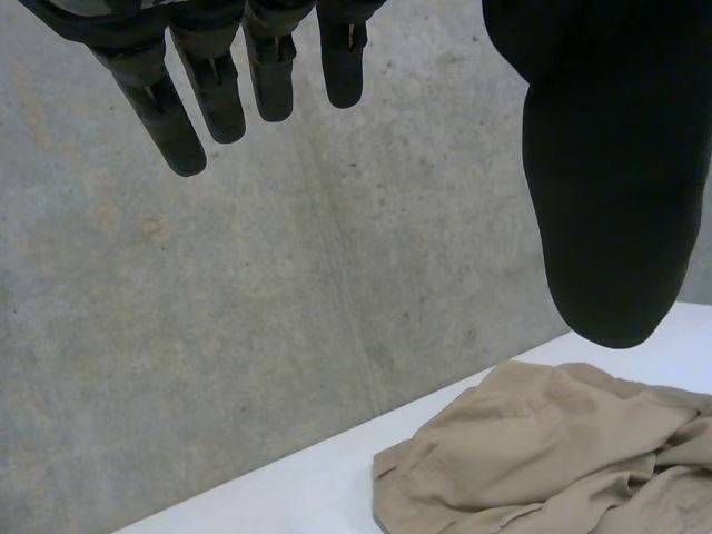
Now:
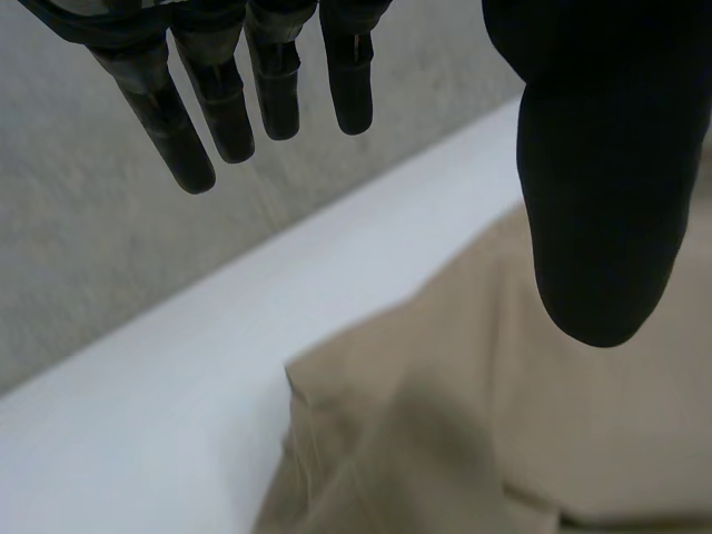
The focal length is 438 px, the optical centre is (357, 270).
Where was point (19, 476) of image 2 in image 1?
out of view
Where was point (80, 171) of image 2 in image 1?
[216, 340]
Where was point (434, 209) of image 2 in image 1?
hidden
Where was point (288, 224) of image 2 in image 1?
[387, 405]
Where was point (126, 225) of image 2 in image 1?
[241, 391]
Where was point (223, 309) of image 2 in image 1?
[316, 504]
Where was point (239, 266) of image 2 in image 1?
[334, 446]
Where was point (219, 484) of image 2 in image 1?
out of view
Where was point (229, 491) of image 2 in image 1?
out of view
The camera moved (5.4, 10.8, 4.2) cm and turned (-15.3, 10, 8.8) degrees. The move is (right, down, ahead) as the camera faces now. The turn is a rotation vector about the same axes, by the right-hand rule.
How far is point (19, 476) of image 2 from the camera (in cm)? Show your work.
In image 1: out of view, so can't triangulate
Depth by eye ≈ 40.7 cm
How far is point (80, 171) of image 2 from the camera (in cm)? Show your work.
In image 1: (216, 340)
Lens distortion: small
Without the rotation = (216, 340) rotated by (15.3, -10, -8.8) degrees = (133, 251)
Shift in y = 251 - 171 = 80 px
Pixels from centre = 251 - 270 = -19 px
Depth = (focal length × move down - pixels from centre × move ahead) / shift = (438 × 10.8 - (-19) × 4.2) / 80 = (4730.4 - (-79.8)) / 80 = 4810.2 / 80 = 60.1 cm
